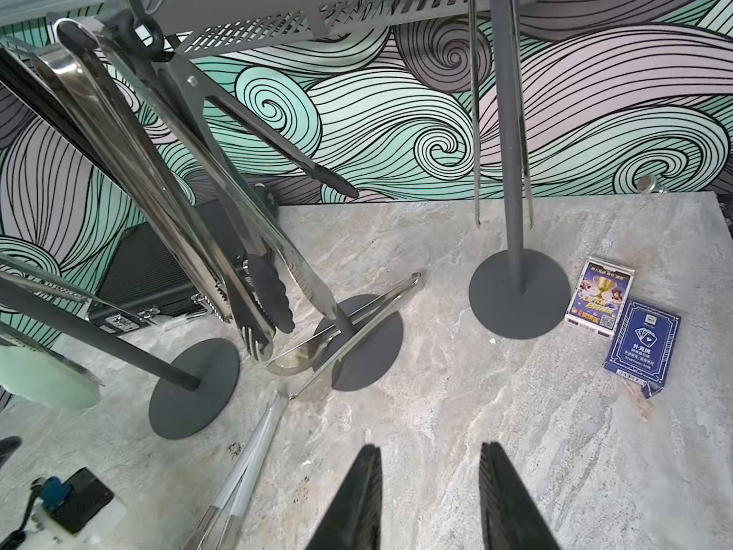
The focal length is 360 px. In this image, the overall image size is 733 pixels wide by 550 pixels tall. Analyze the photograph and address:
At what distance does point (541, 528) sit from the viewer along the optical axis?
0.063 m

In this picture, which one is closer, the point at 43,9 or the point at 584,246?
the point at 584,246

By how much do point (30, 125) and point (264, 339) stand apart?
742 millimetres

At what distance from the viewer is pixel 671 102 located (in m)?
0.398

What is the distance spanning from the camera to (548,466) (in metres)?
0.365

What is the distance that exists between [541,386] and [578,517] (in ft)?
0.407

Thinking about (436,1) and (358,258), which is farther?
(358,258)

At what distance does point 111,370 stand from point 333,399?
39.9 cm

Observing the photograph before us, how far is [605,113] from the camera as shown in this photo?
17.31 inches

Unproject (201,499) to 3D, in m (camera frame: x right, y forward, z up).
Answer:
(-0.193, 0.481, -0.252)

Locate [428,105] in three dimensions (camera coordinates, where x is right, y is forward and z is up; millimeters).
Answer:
(99, 531, 244)

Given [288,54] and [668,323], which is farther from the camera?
[288,54]

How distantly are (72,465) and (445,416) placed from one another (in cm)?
52.5

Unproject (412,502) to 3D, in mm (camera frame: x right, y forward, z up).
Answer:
(54, 396, -231)

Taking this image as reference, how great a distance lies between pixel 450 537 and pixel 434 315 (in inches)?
9.65

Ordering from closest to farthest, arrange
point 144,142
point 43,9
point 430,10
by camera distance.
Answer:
point 144,142 → point 430,10 → point 43,9

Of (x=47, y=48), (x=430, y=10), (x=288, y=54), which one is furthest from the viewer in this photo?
(x=288, y=54)

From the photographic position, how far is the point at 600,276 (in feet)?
1.442

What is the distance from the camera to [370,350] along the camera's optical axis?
517mm

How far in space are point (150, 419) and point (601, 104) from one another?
758 millimetres

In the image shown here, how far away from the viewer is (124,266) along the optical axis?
0.715m

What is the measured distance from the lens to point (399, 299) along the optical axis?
544 mm

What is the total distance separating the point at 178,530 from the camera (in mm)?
470
